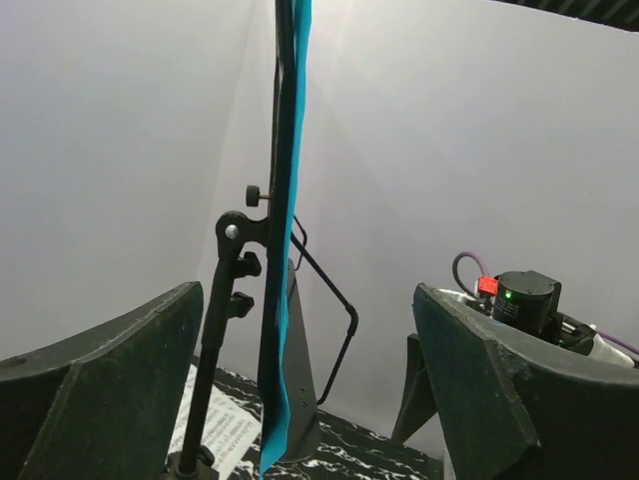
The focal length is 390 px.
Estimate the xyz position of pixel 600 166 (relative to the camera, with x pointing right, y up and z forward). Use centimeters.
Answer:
(54.1, 14.3, 72.4)

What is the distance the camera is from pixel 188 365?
134 mm

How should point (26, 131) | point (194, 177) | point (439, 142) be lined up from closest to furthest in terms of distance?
1. point (26, 131)
2. point (439, 142)
3. point (194, 177)

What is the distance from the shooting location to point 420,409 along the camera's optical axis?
0.442 meters

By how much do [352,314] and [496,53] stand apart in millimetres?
616

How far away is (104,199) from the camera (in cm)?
70.5

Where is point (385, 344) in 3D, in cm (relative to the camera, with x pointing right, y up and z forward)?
(17.3, -23.7, 91.6)

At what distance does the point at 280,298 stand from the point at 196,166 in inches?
32.85

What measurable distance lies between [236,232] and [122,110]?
1.573 feet

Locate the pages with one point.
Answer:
(285, 301)

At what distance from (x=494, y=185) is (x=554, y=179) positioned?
0.108 m

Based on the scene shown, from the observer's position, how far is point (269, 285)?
16.8 centimetres

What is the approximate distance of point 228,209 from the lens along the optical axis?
1022 mm

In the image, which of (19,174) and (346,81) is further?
(346,81)

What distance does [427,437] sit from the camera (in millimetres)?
921

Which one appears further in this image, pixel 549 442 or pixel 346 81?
pixel 346 81

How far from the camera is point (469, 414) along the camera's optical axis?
0.317 feet

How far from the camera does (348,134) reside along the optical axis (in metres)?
0.850
